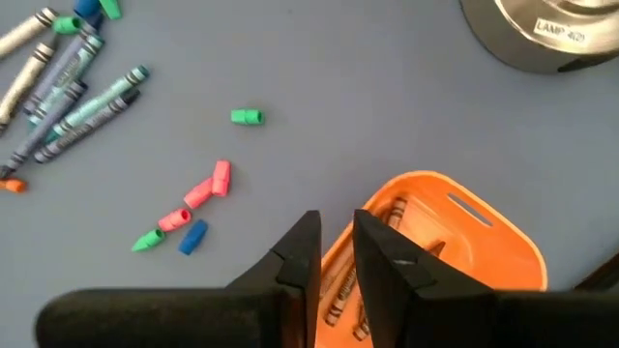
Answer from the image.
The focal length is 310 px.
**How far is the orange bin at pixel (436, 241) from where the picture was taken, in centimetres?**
Depth: 22.3 centimetres.

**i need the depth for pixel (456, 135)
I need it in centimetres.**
Roughly 22.8 centimetres from the viewpoint.

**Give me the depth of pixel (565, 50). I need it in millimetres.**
Depth: 194 millimetres.

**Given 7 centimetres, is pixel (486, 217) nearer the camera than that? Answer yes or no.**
No.

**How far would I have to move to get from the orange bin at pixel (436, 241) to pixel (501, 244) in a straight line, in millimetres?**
I'd say 44 millimetres.

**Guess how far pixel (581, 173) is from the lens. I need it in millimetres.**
That's 225 millimetres.

